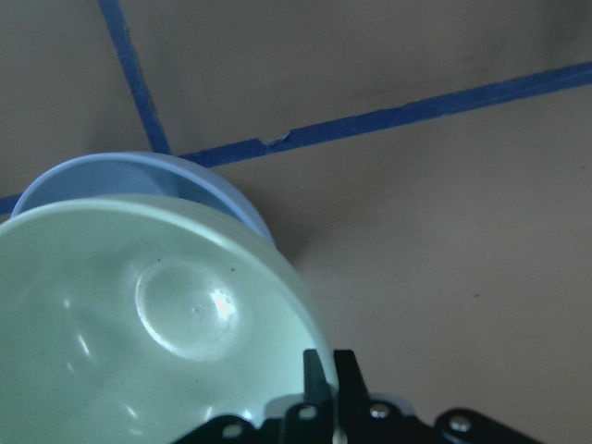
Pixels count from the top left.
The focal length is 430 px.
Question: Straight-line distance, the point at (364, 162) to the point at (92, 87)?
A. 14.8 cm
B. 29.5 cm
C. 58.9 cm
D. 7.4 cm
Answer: A

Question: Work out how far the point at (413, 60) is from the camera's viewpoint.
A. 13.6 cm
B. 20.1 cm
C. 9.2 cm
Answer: B

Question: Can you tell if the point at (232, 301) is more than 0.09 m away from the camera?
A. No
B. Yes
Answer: B

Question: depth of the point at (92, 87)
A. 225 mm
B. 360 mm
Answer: A

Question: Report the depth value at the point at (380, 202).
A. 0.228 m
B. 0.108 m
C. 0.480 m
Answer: A

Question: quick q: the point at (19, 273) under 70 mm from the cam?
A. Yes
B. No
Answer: B

